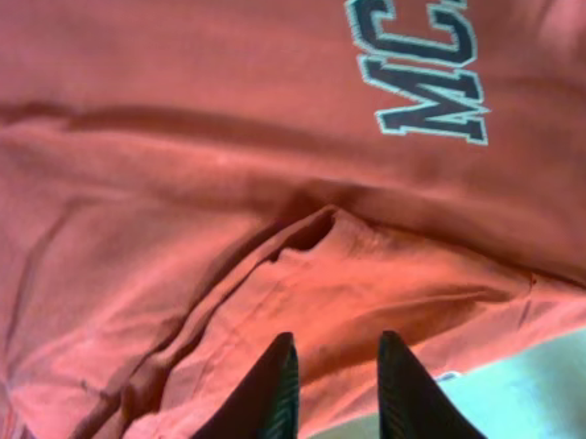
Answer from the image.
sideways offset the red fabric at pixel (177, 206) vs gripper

5.5 centimeters left

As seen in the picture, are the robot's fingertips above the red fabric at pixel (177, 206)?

no

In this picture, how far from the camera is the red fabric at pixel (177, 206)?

around 14.4 centimeters

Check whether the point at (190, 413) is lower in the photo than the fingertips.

yes

